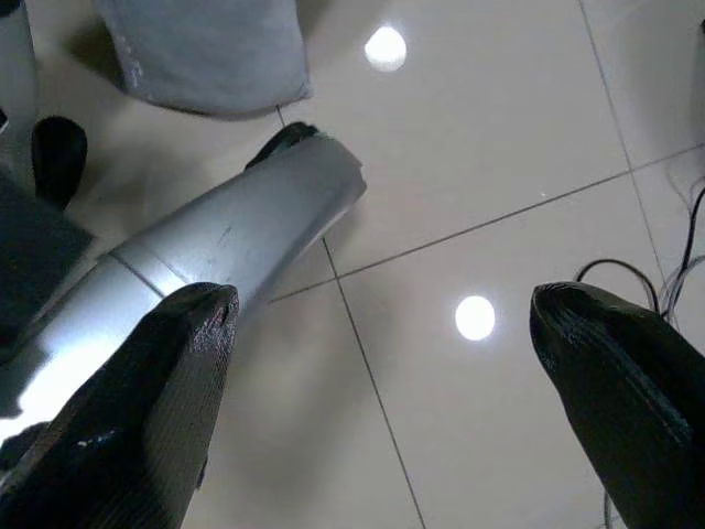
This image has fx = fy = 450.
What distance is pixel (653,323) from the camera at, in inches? Looks like 3 inches.
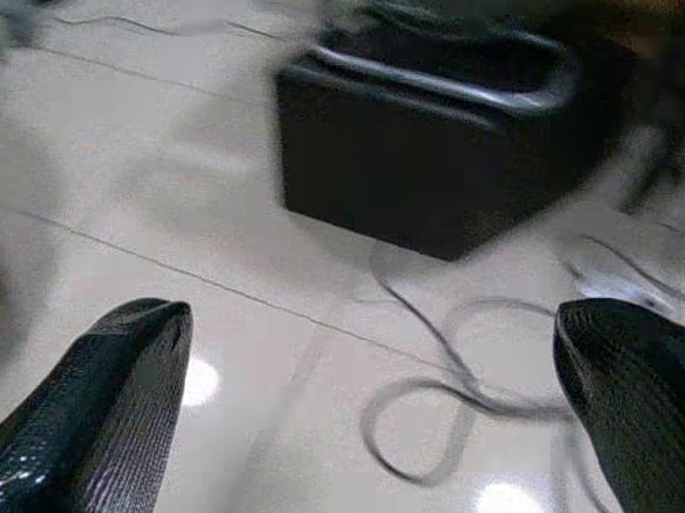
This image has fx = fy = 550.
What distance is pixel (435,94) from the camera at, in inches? Looks like 35 inches.
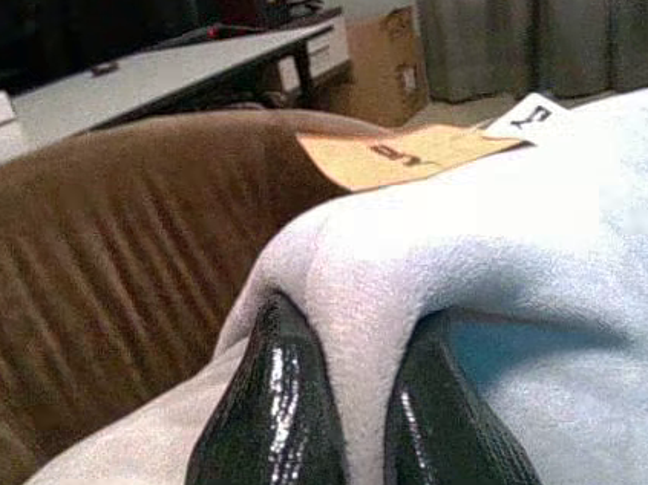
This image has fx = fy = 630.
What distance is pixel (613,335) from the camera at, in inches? Looks like 4 inches.
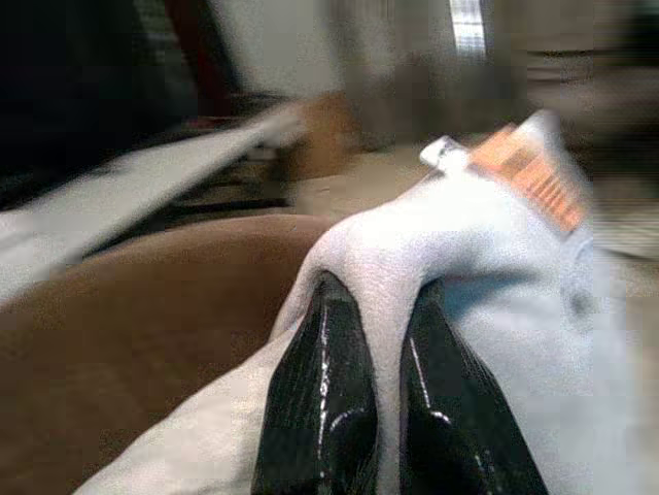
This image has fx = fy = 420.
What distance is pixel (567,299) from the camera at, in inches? Looks like 5 inches.
